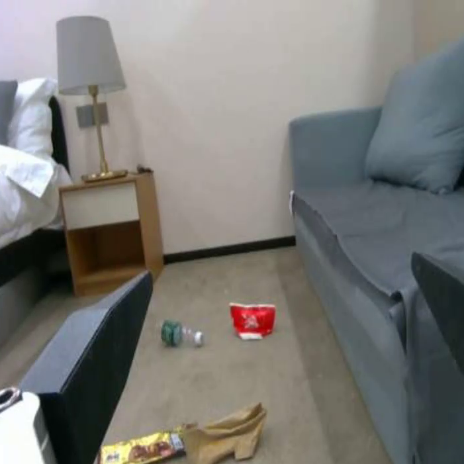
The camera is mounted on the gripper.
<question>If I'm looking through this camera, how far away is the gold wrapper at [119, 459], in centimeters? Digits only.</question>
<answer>71.7</answer>
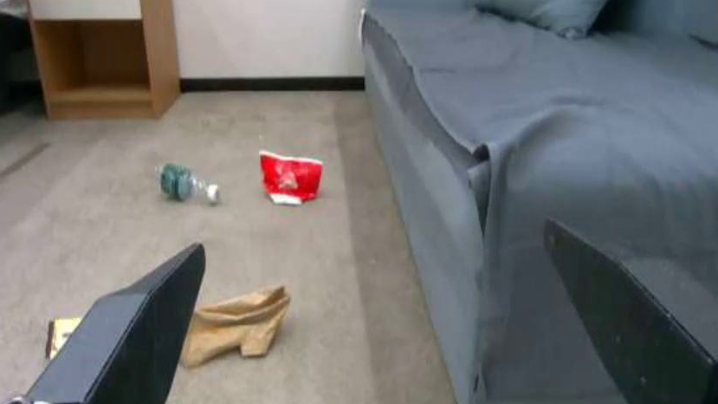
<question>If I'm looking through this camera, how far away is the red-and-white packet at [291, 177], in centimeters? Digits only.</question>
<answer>108.1</answer>
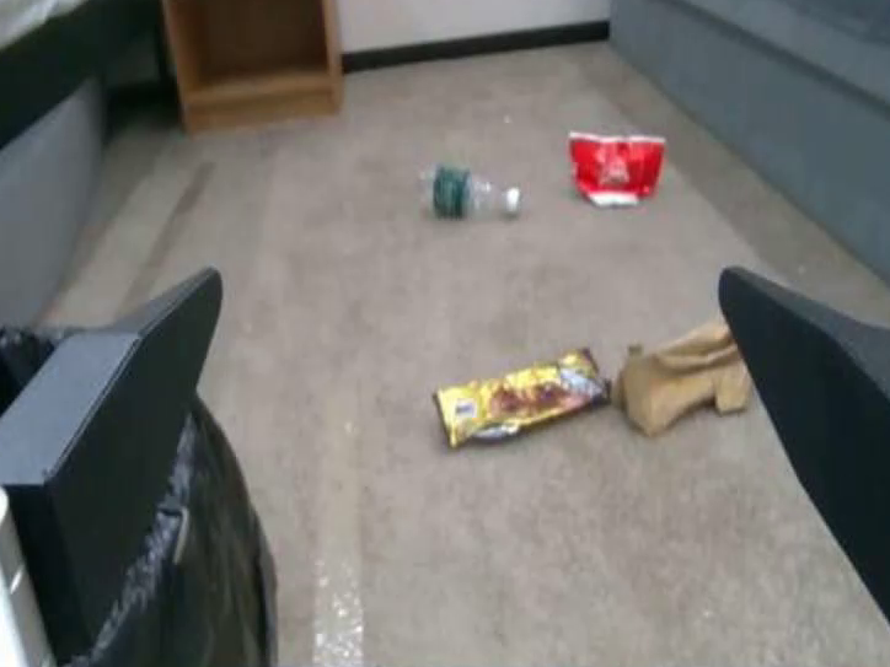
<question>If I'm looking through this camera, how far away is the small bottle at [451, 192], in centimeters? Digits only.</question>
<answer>104.1</answer>
